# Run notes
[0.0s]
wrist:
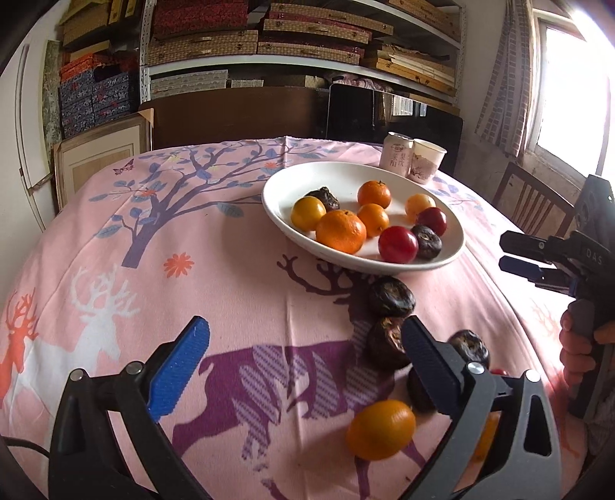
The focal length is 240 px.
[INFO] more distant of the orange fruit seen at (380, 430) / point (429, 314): Point (429, 314).
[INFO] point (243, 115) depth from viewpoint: 97.4 cm.
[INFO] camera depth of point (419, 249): 22.1 cm.
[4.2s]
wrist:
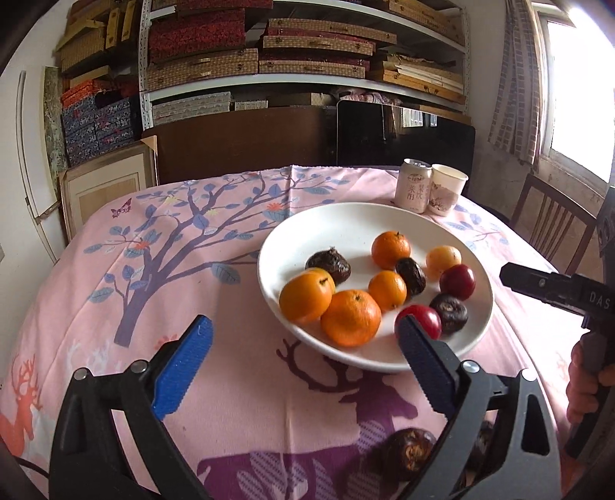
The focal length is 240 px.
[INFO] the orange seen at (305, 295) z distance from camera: 15.7 cm.
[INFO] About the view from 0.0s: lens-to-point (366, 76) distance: 105.1 cm.
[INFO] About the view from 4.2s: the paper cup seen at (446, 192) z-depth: 35.9 cm.
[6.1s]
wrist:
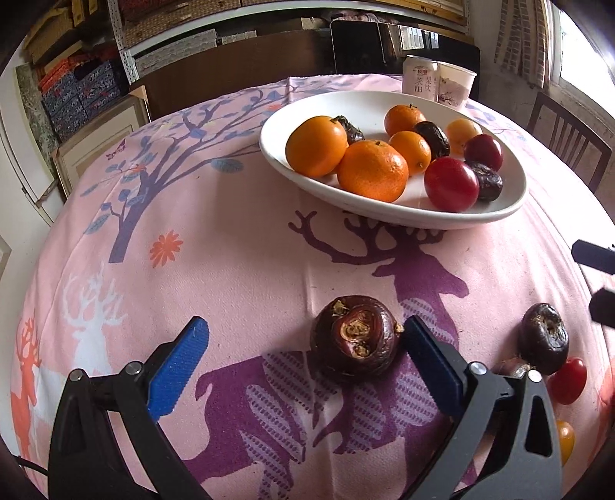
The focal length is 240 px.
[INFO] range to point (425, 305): 11.7 cm.
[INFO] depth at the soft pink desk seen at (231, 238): 16.0 cm.
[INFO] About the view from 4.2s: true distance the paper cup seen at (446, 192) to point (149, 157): 112.7 cm.
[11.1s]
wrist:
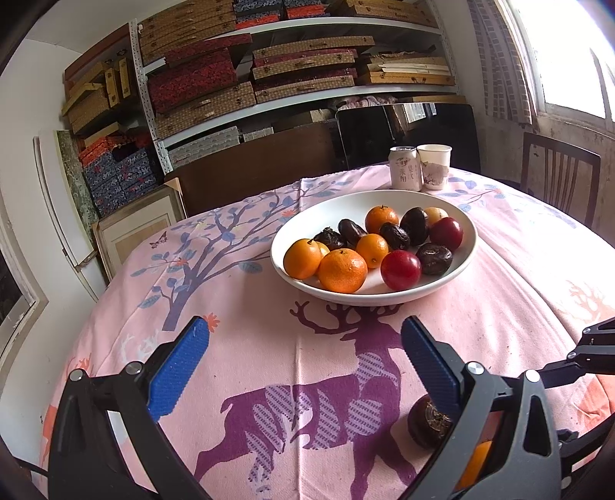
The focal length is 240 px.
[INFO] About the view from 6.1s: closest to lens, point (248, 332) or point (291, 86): Point (248, 332).
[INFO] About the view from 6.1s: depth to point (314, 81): 40.5 cm.
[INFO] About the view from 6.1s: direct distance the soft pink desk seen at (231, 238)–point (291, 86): 38.2 cm.
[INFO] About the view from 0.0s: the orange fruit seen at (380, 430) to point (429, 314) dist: 13.1 cm.
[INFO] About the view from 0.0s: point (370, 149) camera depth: 58.5 cm.
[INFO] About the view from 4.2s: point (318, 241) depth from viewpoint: 29.7 cm.
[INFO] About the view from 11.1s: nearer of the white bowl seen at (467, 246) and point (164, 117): The white bowl seen at (467, 246).
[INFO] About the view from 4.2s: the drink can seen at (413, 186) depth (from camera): 36.6 cm.
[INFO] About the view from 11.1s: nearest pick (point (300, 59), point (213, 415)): Point (213, 415).
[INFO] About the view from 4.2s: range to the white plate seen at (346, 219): 32.7 cm.
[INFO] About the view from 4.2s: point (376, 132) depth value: 101.6 cm.
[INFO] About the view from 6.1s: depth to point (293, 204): 17.4 cm.
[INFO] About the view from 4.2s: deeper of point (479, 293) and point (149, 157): Point (149, 157).
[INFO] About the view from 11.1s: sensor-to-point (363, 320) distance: 20.7 cm.
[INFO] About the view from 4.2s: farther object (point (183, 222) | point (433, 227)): Point (183, 222).
